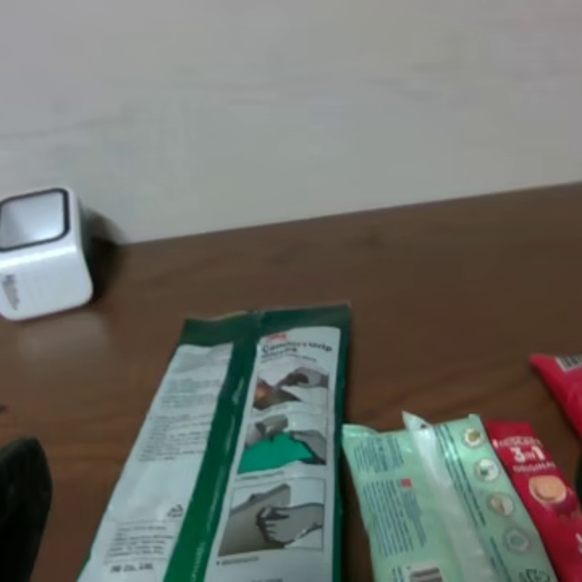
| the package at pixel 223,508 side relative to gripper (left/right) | left |
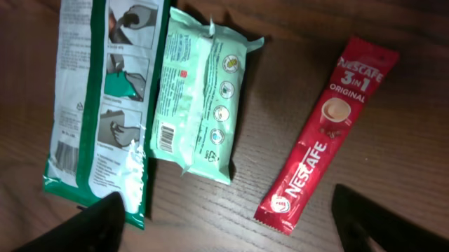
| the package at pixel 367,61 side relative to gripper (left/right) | right |
